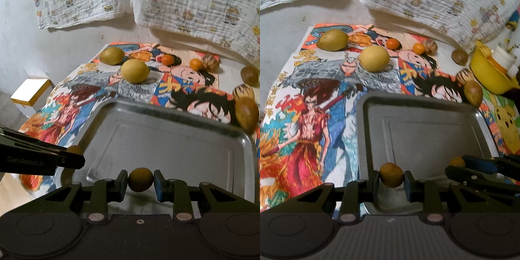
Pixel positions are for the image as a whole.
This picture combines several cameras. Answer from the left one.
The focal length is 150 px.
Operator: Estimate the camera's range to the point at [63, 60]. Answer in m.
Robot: 0.694 m
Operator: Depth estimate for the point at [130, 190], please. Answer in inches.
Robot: 7.8 in
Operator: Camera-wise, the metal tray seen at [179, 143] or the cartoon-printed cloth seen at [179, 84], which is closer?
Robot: the metal tray
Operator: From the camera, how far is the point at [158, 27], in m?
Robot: 0.337 m
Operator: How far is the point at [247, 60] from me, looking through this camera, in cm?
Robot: 29.5 cm
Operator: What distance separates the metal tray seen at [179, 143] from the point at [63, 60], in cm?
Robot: 75.8 cm
